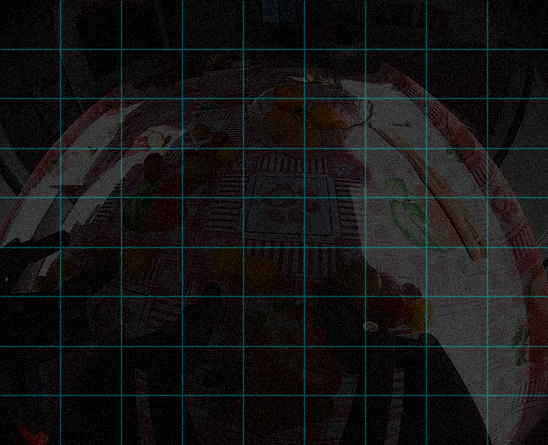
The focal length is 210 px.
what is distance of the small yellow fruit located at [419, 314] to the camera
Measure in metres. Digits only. 0.093
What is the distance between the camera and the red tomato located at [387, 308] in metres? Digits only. 0.098
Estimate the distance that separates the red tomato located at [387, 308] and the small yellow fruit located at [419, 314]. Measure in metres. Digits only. 0.024
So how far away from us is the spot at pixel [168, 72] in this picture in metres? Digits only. 2.194
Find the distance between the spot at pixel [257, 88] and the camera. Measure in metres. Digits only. 0.343
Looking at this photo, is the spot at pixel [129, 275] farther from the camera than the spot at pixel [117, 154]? no
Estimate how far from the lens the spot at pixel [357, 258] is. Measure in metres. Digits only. 0.133
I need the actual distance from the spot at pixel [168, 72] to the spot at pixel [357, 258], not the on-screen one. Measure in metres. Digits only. 3.550
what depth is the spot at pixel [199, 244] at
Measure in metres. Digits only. 0.149
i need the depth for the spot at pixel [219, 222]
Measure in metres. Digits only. 0.159
